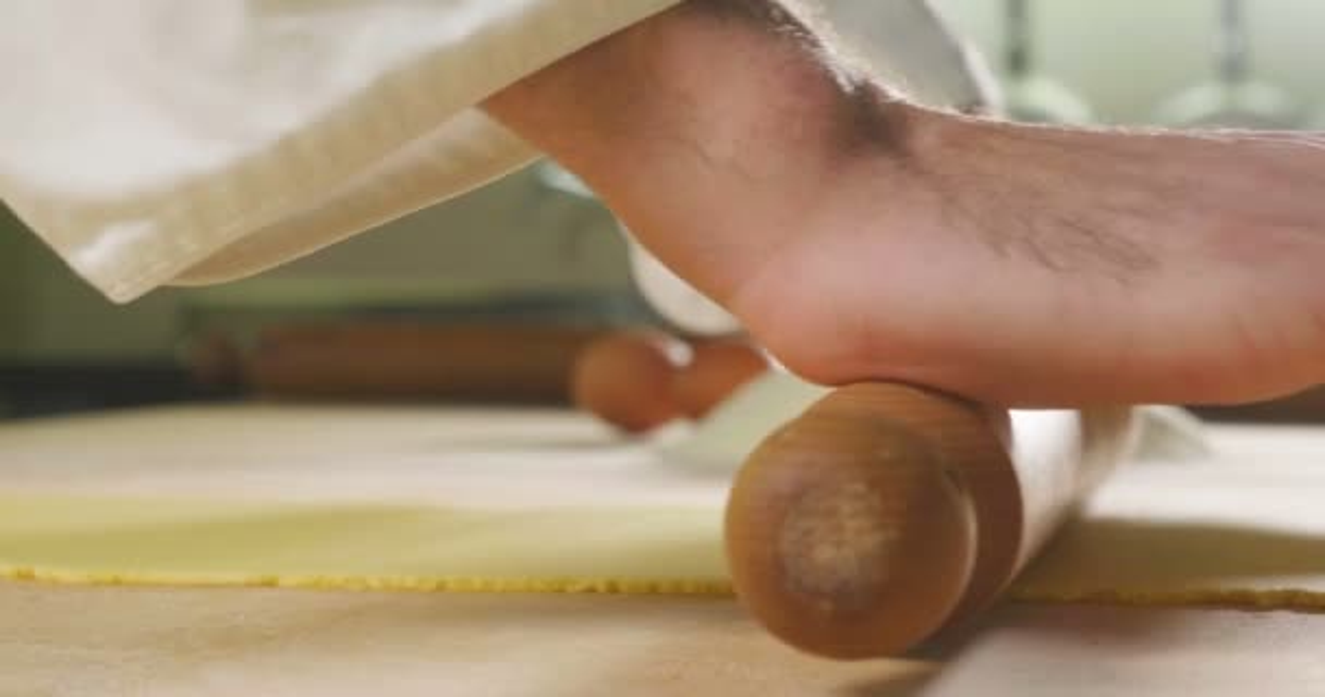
The wooden rolling pin located at 901,510 measures 0.051 meters across.
The wooden rolling pin located at 901,510 lies at roughly 0.529 meters from the camera.
